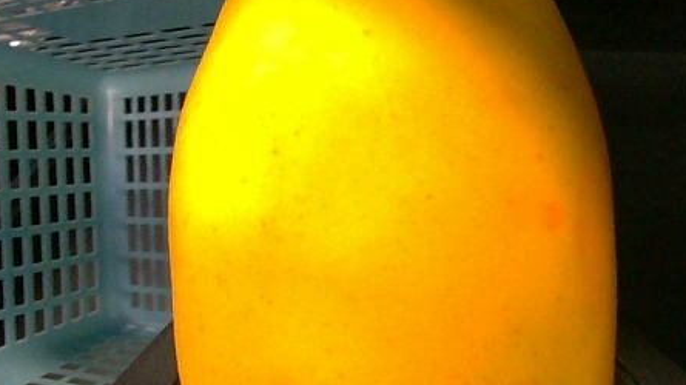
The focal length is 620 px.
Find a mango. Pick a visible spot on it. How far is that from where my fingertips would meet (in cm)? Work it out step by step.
Where the fingertips would meet: at (374, 296), depth ≈ 10.0 cm
Mango: at (392, 208), depth ≈ 6.0 cm
Forward = object depth - fingertip depth = 6.0 - 10.0 = -4.0 cm
Right of the fingertips ≈ -0.1 cm
Down from the fingertips ≈ -1.8 cm
Total distance = sqrt(forward^2 + right^2 + down^2) = sqrt((-4.0)^2 + (-0.1)^2 + (-1.8)^2) = 4.4 cm
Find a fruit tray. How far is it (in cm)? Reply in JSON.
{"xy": [25, 70], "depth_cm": 43.1}
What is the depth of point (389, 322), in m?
0.060
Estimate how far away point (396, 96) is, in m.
0.061
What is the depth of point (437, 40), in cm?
6.2
